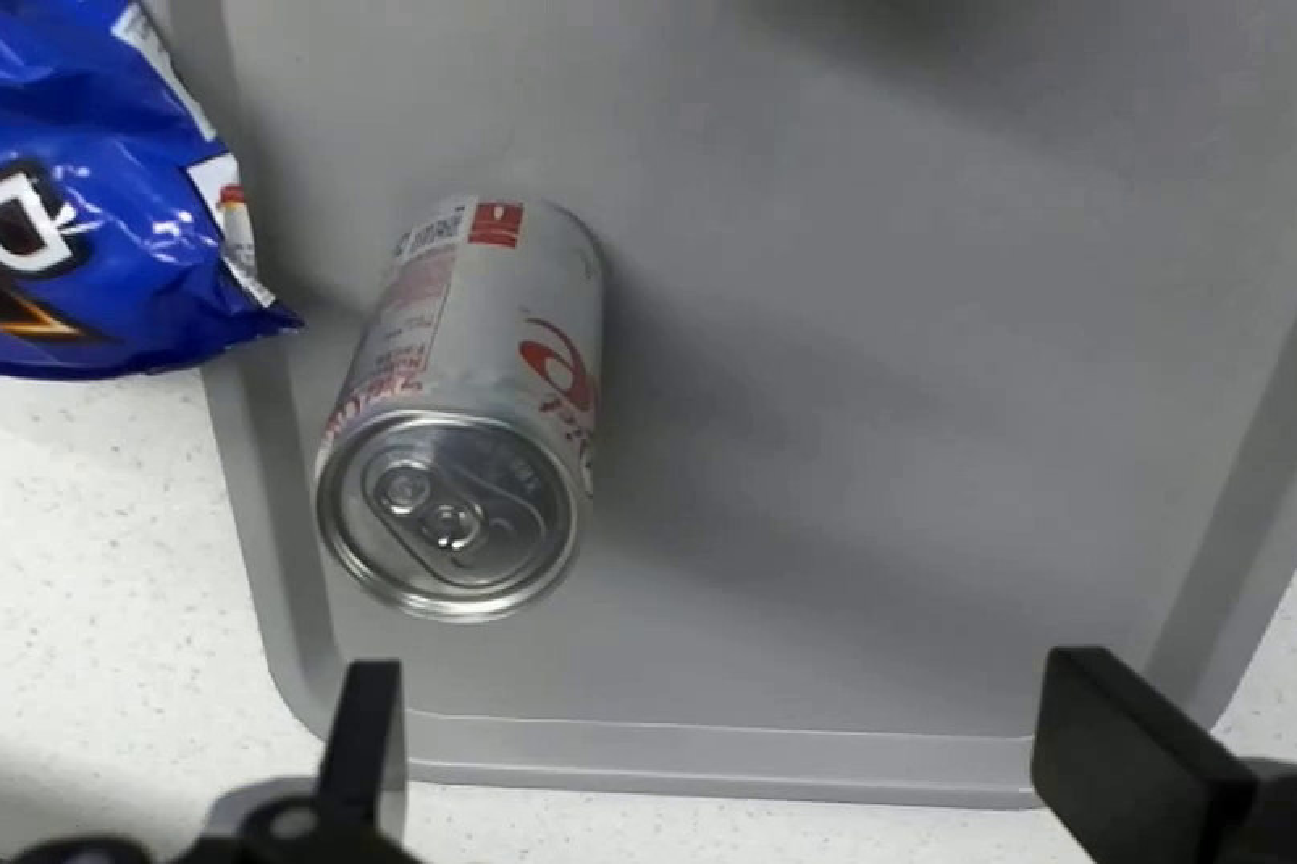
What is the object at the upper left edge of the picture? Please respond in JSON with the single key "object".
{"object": "blue snack bag"}
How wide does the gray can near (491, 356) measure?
The gray can near (491, 356) is roughly 5.3 cm across.
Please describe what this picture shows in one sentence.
A silver beverage can with red markings rests on a gray tray beside a blue snack bag on a speckled white surface, with two dark gripper fingers visible at the bottom.
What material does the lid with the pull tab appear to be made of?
Shiny metal, likely aluminum.
